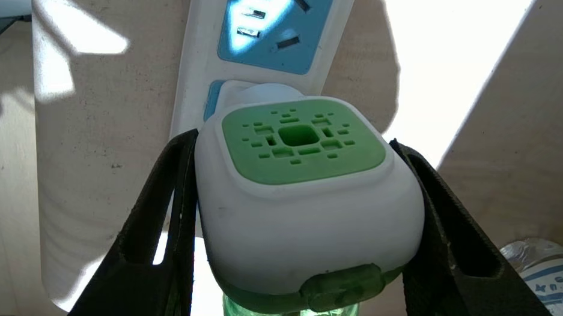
1. How far is pixel (509, 222) from me, looking through this camera? Reply in plain English.
Relative to the camera, pixel (509, 222) sits at a depth of 10.7 inches.
2. What's the camera's distance to pixel (159, 295)? Reply in plain English.
The camera sees pixel (159, 295) at a depth of 2.6 inches.
3. In the actual world, pixel (334, 179) is how far from pixel (509, 222)? Reply in plain English.
Taking depth into account, pixel (334, 179) and pixel (509, 222) are 9.5 inches apart.
4. What distance separates pixel (273, 12) from the camera? Reply in plain English.
Measured from the camera, pixel (273, 12) is 6.0 inches away.
5. Camera-to-pixel (334, 179) range? Reply in plain English.
The distance between the lens and pixel (334, 179) is 3.3 inches.
6. Work out how far pixel (254, 224) is from the camera's viewpoint. Reply in plain English.
The estimated depth of pixel (254, 224) from the camera is 3.1 inches.
